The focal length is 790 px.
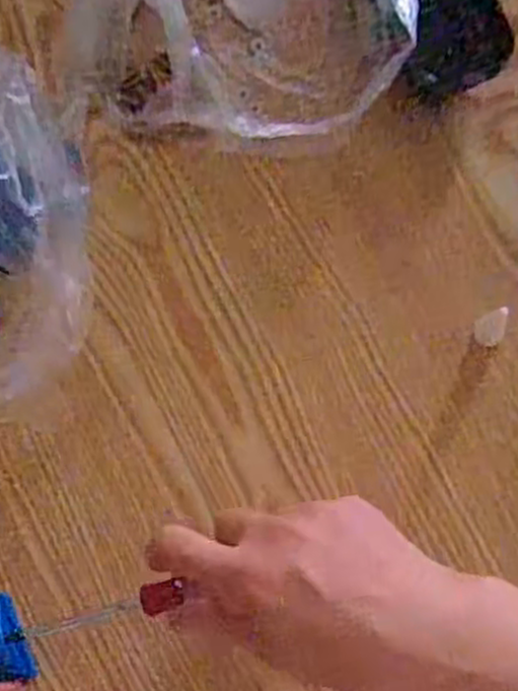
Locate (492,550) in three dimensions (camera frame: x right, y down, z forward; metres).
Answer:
(0.113, 0.100, 0.382)

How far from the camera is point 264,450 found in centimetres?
39.7

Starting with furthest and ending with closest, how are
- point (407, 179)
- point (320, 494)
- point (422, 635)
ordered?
1. point (407, 179)
2. point (320, 494)
3. point (422, 635)

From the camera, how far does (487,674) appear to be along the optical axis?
292mm

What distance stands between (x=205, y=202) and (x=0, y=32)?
0.478ft

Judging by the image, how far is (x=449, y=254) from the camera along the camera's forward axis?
1.403 ft

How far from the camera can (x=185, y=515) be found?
0.386 meters

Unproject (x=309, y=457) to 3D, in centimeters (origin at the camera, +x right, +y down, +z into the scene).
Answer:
(2.5, 5.6, 39.5)

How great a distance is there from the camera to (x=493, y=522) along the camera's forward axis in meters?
0.387

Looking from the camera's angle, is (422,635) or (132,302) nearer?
(422,635)

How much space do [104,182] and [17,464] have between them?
0.501 ft

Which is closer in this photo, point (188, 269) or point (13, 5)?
point (188, 269)

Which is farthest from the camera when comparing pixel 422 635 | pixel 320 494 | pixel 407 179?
pixel 407 179

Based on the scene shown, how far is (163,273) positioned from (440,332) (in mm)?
144

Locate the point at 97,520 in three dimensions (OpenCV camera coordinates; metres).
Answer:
(-0.081, 0.087, 0.388)

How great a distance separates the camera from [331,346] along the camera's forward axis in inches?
16.19

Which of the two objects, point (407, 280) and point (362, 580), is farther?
point (407, 280)

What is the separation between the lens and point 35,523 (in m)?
0.385

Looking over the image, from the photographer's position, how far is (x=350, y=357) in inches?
16.13

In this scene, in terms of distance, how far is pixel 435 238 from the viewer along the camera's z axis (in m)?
0.429

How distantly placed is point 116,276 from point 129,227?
2.7 cm

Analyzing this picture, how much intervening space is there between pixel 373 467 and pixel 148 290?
0.146m

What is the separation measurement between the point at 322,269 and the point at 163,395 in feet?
0.342
